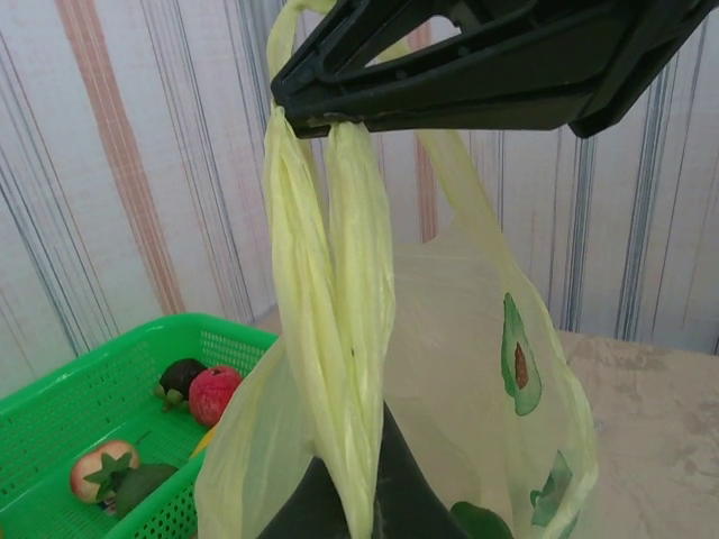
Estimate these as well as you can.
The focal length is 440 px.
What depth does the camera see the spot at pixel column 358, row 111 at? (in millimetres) 111
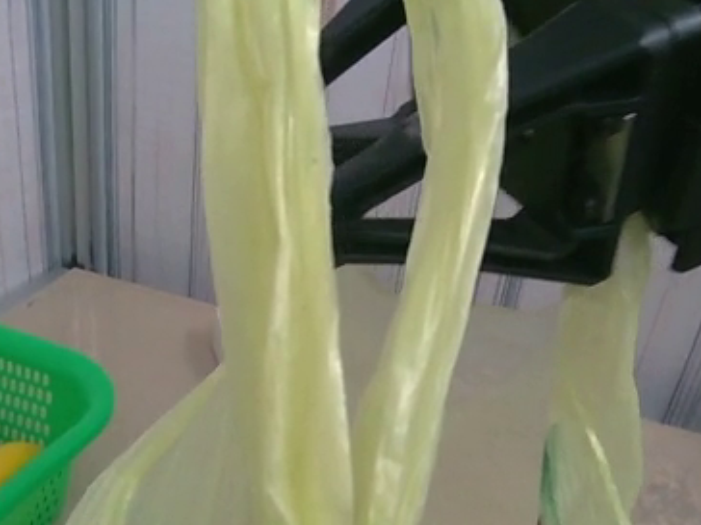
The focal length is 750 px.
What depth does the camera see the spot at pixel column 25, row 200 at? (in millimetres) 776
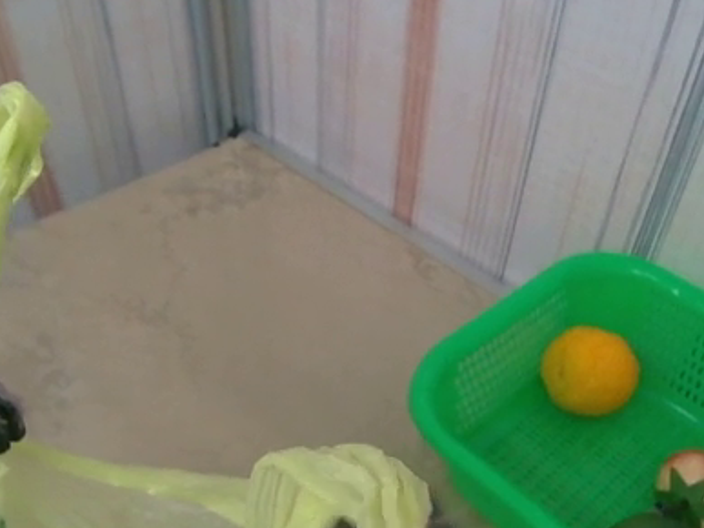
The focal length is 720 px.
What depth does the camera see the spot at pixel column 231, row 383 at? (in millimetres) 601
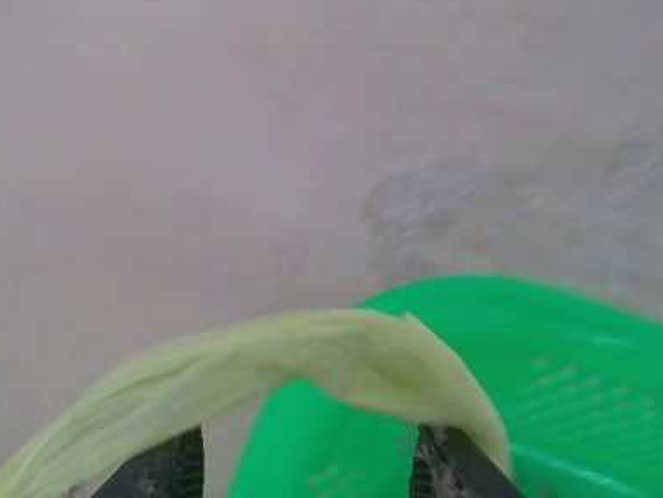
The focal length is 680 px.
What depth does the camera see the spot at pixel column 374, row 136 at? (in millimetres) 313
